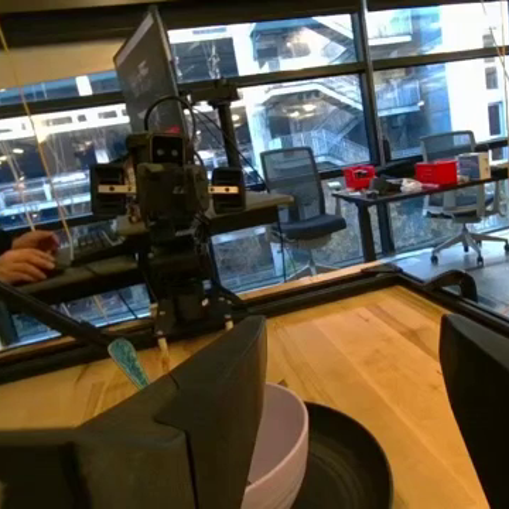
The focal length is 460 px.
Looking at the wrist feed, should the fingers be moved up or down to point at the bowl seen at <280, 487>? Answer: down
